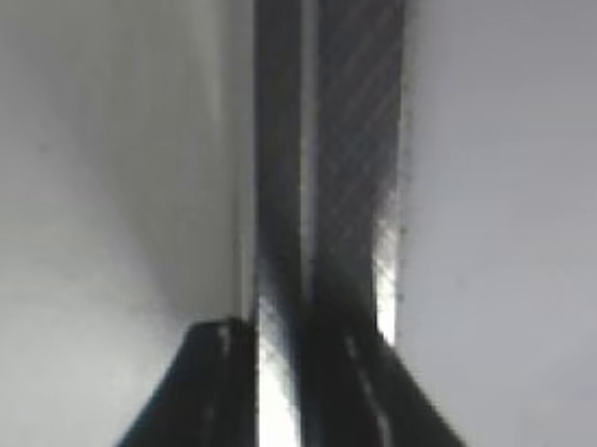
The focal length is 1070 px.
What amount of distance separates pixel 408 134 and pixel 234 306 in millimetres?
30

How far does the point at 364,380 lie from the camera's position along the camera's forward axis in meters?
0.104

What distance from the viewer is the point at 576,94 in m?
0.122

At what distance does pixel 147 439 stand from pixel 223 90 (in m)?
0.041

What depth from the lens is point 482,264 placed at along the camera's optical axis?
0.427 feet

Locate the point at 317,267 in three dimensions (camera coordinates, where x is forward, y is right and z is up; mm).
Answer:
(124, 2, -5)

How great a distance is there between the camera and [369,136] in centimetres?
11.9

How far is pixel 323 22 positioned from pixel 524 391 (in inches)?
2.19

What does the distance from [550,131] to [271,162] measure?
0.032 metres

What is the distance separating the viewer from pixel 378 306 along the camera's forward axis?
127mm

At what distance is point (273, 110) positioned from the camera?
0.117 metres

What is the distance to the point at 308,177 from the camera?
12.0 centimetres

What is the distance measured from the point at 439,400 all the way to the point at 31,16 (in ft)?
0.225

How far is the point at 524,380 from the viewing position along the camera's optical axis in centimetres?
13.8

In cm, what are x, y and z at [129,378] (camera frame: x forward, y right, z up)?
(13.2, -2.1, -1.9)

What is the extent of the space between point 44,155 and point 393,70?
40 mm

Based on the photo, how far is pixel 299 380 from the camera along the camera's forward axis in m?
0.130

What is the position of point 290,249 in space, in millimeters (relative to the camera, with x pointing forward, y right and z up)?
(123, -1, -3)
